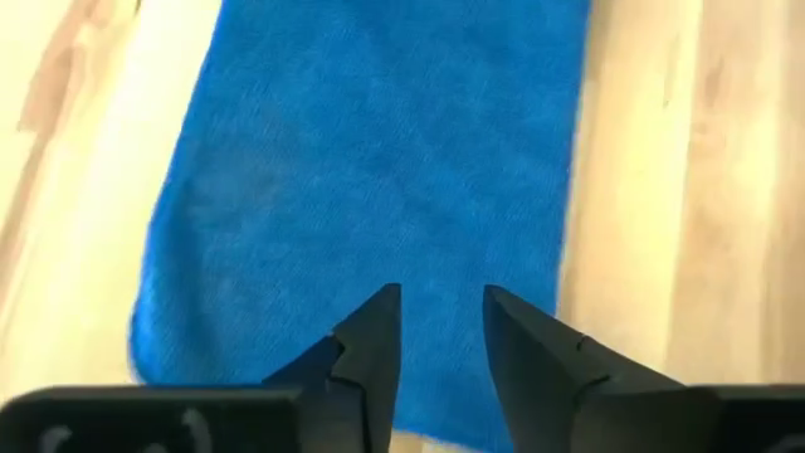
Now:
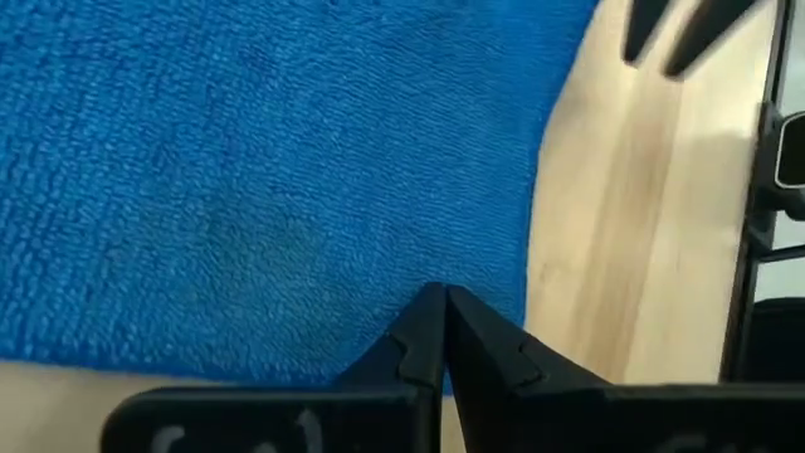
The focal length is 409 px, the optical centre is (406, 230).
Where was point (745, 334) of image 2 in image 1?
out of view
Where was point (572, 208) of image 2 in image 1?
[733, 330]
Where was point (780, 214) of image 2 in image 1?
out of view
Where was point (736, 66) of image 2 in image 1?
out of view
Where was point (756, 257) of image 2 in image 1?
out of view
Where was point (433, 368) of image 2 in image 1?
on the gripper
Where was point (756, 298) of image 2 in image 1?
out of view
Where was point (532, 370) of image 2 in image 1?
on the gripper
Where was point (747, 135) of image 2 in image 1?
out of view
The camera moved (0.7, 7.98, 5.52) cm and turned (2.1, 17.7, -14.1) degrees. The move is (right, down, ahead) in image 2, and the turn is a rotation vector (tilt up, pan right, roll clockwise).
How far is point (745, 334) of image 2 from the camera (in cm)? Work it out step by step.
Match in image 1: out of view, so can't triangulate
Estimated depth ≈ 18.5 cm
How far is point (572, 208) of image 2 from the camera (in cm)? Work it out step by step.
Match in image 1: (733, 330)
Lens distortion: small
With the camera's turn undone = (733, 330) rotated by (-2.1, -17.7, 14.1) degrees = (537, 381)
Parallax in y = 381 - 208 = 173 px
Pixels from centre = 381 - 230 = 151 px
Depth = (focal length * move down - pixels from centre * move ahead) / parallax = (409 * 7.98 - 151 * 5.52) / 173 = (3263.82 - 833.52) / 173 = 2430.3 / 173 = 14.0 cm
